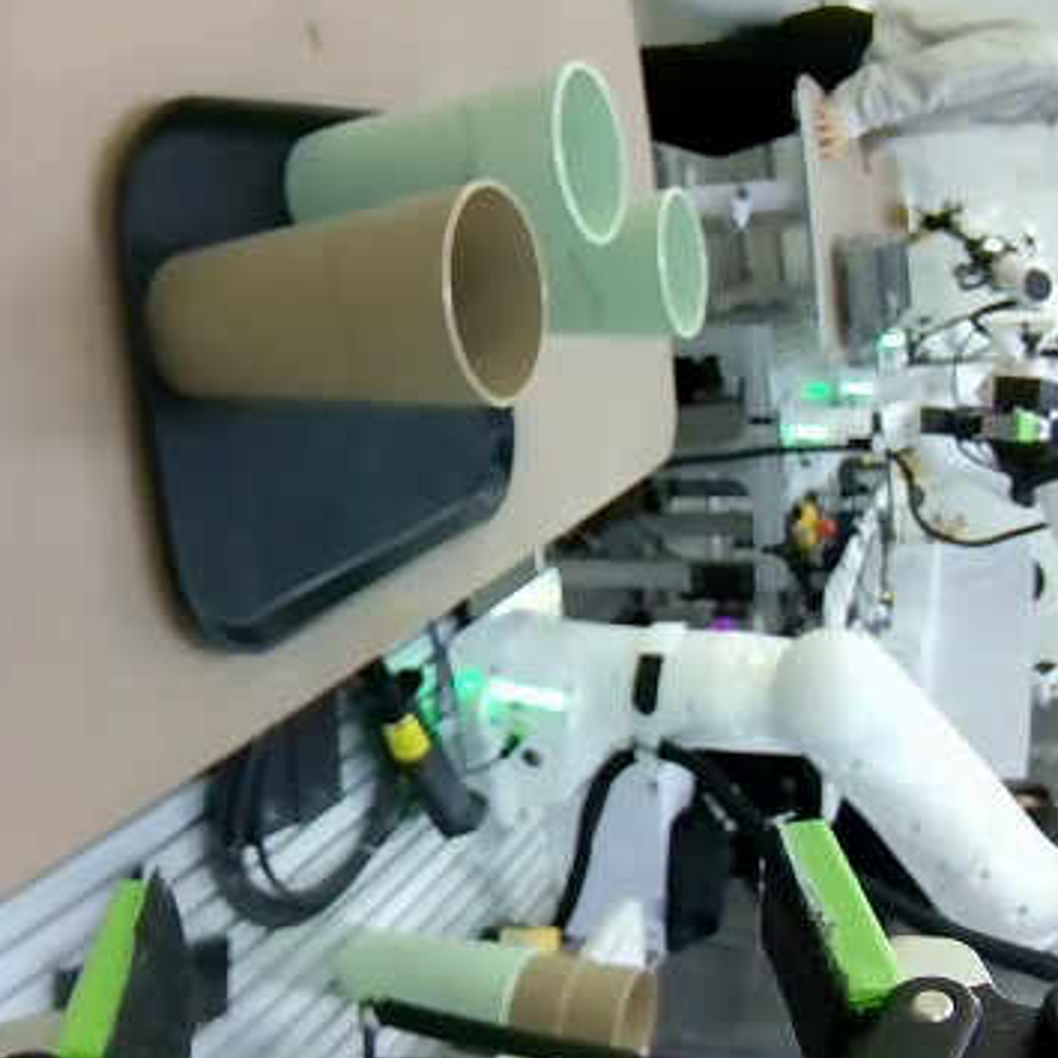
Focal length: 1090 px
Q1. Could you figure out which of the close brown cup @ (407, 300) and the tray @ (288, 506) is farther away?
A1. tray

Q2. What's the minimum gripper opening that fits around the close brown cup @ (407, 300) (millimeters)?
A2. 71

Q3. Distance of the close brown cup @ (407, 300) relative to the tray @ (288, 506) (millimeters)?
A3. 199

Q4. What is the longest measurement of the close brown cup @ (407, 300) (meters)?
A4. 0.168

